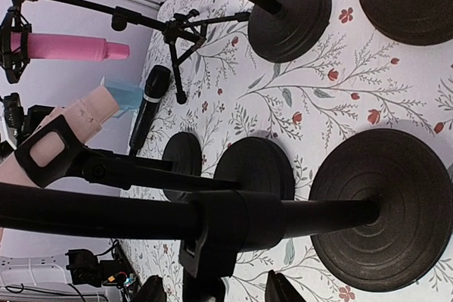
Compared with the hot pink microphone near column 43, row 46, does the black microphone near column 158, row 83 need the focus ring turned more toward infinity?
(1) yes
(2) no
1
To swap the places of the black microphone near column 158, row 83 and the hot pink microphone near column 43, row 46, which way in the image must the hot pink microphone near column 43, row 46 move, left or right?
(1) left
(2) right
2
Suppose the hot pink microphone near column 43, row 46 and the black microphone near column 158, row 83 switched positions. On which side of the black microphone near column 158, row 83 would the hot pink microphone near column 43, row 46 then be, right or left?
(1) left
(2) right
2
